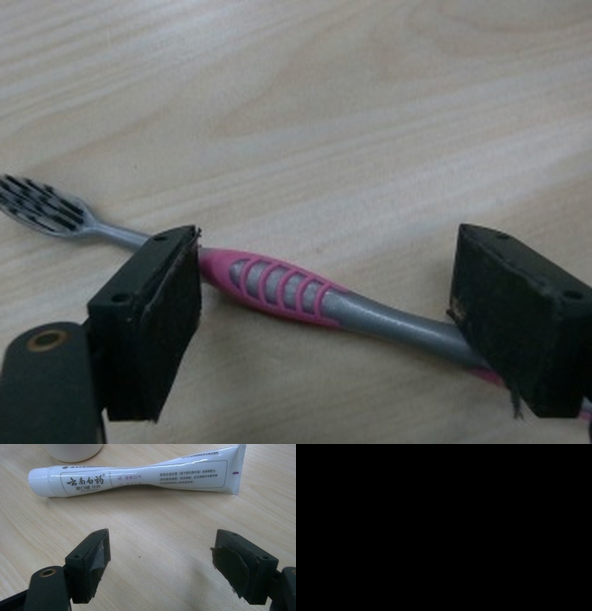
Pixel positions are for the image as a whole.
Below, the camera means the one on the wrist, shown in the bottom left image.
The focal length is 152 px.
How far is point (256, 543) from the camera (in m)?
0.130
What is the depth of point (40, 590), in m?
0.052
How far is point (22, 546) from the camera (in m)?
0.132
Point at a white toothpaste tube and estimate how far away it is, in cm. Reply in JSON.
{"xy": [135, 475], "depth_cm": 12.9}
